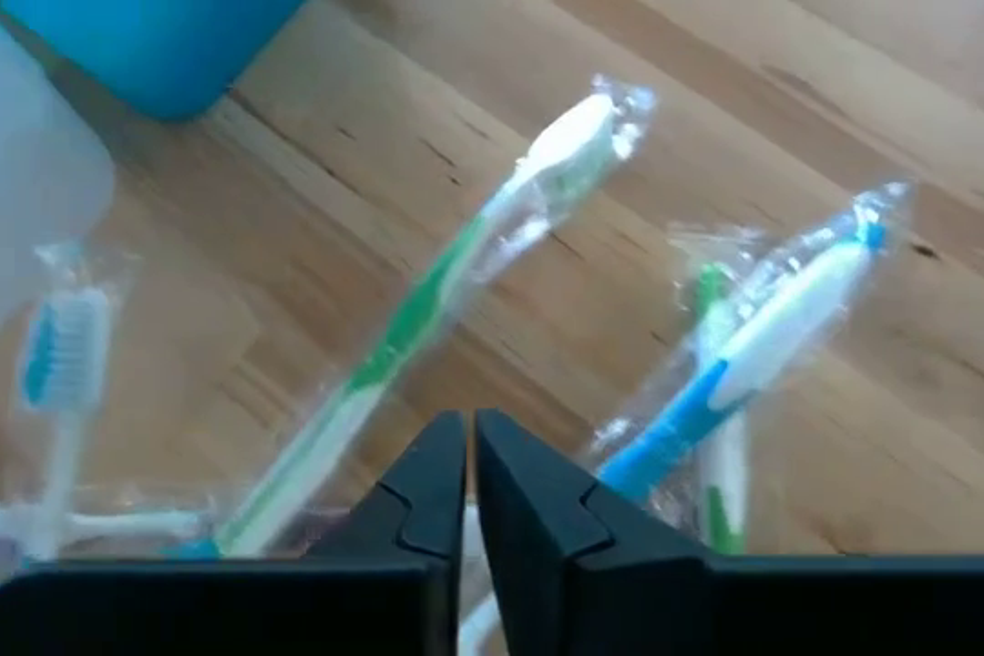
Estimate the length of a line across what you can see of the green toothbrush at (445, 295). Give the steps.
True size ≈ 18.2 cm
Opposite edges: (217, 542), (638, 88)
Size in pixels = sqrt((638 - 217)^2 + (542 - 88)^2) = 619 px
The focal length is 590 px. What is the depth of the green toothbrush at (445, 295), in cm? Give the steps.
Distance = focal length * true size / size in pixels = 590 * 18.2 / 619 = 17.3 cm
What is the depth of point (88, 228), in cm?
18.4
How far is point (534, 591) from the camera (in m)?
0.07
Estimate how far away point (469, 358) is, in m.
0.17
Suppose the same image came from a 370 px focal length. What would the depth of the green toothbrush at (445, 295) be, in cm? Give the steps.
Distance = focal length * true size / size in pixels = 370 * 18.2 / 619 = 10.9 cm
